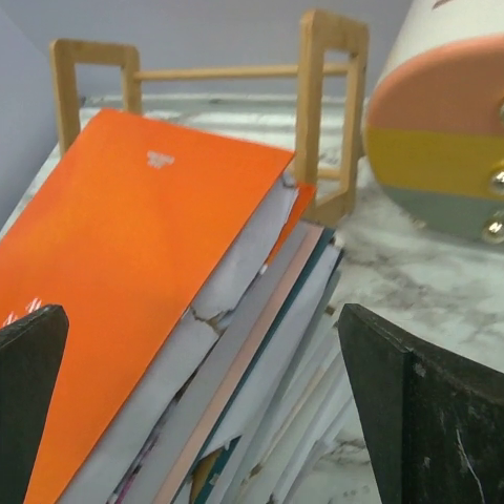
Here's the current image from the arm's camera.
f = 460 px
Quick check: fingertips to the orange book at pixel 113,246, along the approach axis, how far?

82 mm

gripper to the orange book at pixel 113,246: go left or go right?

Left

